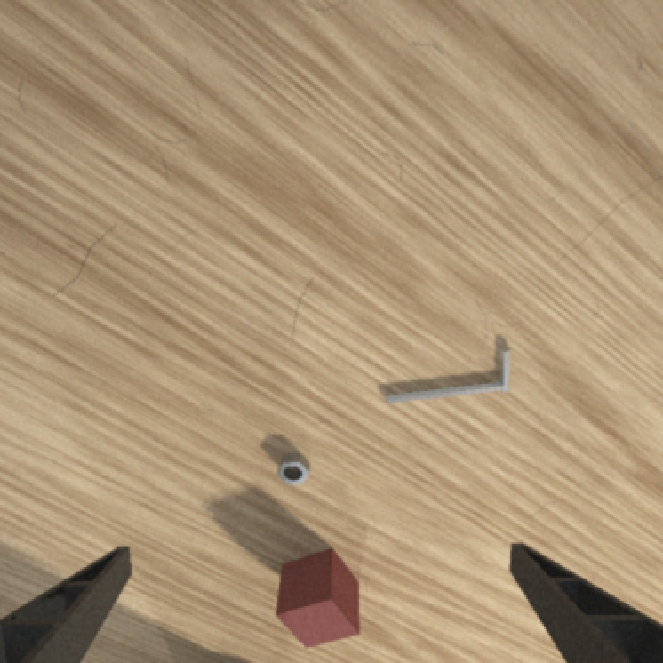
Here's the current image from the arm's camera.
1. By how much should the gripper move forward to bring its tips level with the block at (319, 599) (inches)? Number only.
3.4
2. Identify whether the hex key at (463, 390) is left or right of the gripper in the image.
right
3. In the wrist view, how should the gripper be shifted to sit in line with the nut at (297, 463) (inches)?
0.4 left, 0.0 up
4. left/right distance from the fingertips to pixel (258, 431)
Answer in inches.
1.0 left
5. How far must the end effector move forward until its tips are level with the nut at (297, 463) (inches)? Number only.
3.3
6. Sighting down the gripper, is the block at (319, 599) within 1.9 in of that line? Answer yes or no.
no
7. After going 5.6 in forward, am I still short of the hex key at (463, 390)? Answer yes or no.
no
